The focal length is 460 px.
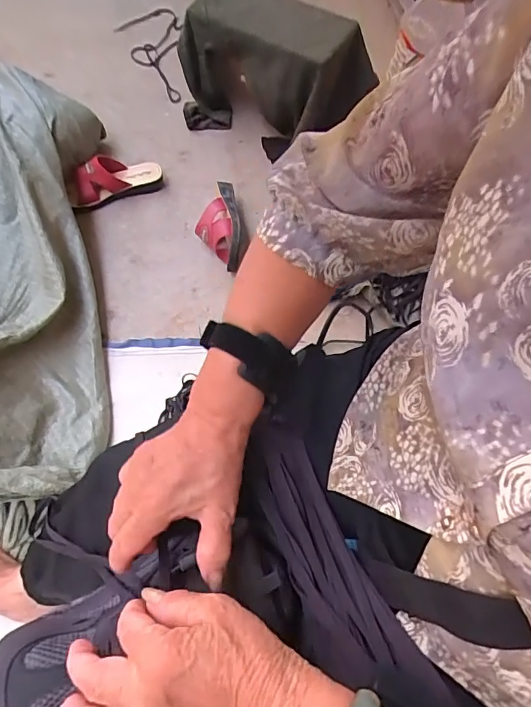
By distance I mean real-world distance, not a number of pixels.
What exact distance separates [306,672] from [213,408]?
0.530 feet

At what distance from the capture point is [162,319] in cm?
94.4

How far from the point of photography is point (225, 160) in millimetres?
1252

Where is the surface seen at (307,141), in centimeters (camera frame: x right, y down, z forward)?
(2.9, -14.6, 31.8)

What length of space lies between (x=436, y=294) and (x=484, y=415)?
0.063m

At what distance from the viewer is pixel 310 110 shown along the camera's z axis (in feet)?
3.253

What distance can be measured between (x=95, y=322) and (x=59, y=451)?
0.255m

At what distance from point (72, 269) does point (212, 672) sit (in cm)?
79.0

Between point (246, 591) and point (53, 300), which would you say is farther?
point (53, 300)

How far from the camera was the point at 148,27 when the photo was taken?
65.12 inches

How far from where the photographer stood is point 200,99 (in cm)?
130.4

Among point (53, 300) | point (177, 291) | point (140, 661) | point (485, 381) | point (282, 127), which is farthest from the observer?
point (282, 127)

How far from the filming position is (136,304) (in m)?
0.949

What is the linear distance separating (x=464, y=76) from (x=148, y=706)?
36.2 cm

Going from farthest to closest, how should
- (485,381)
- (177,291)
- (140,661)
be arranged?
(177,291) → (140,661) → (485,381)

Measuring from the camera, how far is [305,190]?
1.016 feet

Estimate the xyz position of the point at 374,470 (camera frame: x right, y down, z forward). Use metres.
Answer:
(0.083, 0.089, 0.351)

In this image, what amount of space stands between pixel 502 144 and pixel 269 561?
0.338m

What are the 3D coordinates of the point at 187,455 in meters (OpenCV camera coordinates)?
(-0.053, 0.069, 0.313)

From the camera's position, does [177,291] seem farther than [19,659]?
Yes

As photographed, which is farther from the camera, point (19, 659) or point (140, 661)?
point (19, 659)

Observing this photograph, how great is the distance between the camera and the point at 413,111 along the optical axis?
255mm

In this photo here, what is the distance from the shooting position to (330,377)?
1.285ft
